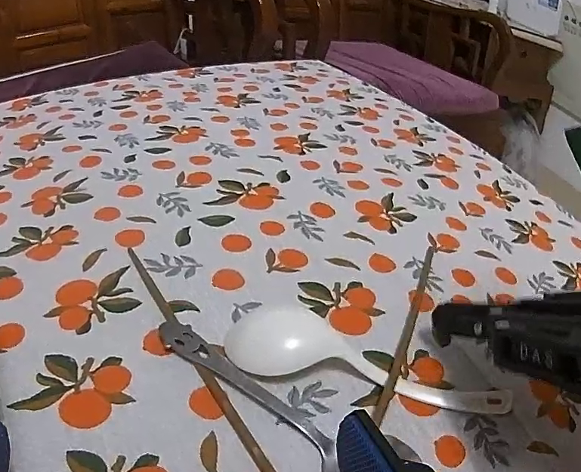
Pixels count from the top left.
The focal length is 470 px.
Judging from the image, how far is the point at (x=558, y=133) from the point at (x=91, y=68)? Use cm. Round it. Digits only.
170

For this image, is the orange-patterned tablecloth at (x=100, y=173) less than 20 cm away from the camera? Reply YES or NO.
NO

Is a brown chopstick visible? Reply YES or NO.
YES

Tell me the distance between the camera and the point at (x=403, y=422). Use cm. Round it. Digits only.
23

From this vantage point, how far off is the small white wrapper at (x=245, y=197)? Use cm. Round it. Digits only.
no small white wrapper in this image

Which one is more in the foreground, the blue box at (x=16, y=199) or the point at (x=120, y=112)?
not in frame

